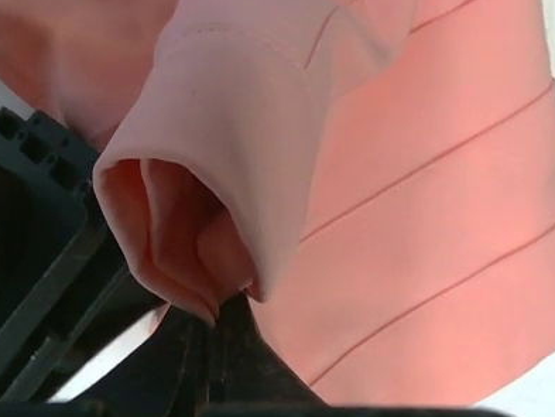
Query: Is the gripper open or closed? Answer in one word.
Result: Closed
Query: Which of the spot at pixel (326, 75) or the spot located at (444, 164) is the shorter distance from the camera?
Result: The spot at pixel (326, 75) is nearer.
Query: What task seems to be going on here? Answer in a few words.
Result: Handling a piece of clothing
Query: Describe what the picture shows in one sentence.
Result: A close-up of a pink garment with seams or pleats, with part of it bunched up into an open fold beside black gripper parts, over a white surface.
